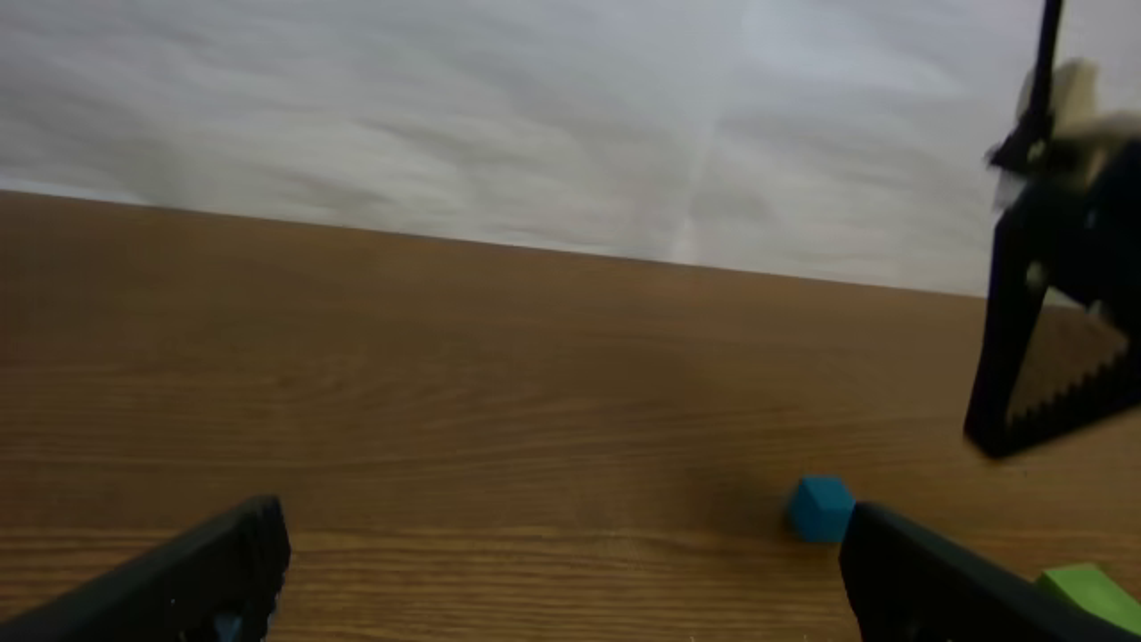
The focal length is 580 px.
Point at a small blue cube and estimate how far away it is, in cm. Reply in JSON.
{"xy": [822, 505], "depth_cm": 33.2}
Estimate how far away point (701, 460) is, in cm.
38.5
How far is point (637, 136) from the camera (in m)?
0.593
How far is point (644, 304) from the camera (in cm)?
57.0
